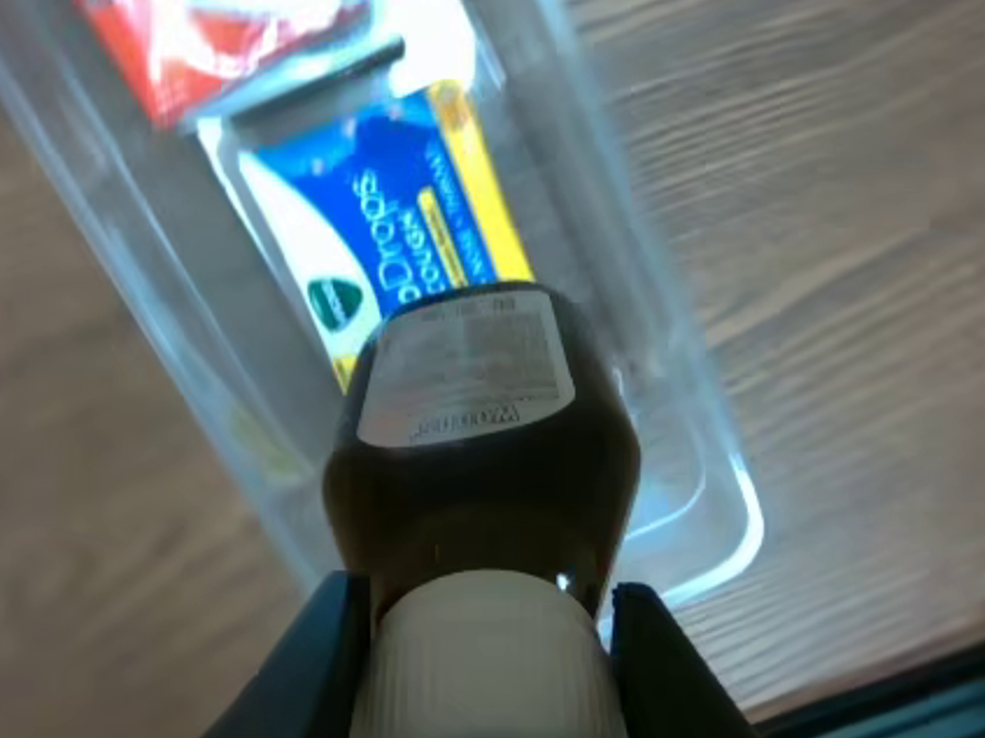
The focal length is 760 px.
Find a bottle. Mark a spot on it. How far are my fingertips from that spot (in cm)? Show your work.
Where the fingertips would meet: at (477, 620), depth ≈ 9.5 cm
Bottle: at (478, 487), depth ≈ 10.4 cm
Forward = object depth − fingertip depth = 10.4 − 9.5 = 0.9 cm
Right of the fingertips ≈ 0.0 cm
Down from the fingertips ≈ -1.5 cm
Straight-line distance = √(forward² + right² + down²) = √(0.9² + 0.0² + (-1.5)²) = 1.7 cm
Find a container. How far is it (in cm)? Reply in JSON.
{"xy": [152, 189], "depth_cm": 28.4}
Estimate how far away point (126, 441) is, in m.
0.311
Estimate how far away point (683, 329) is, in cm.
30.8
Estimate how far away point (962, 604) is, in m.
0.350
